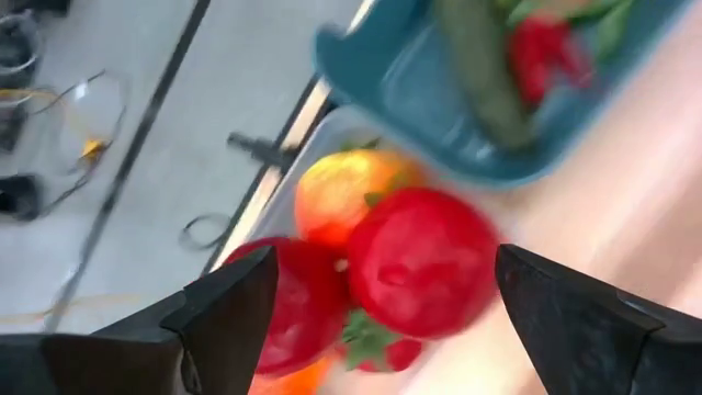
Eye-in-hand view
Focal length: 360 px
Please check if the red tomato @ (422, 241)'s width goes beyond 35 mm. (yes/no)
Yes.
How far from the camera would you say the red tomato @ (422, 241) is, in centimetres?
Roughly 15 cm.
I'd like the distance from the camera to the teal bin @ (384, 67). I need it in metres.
Maybe 0.25 m.
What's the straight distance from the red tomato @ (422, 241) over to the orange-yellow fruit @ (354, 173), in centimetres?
Estimated: 5 cm.
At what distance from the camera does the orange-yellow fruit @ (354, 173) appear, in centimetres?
Estimated at 18 cm.
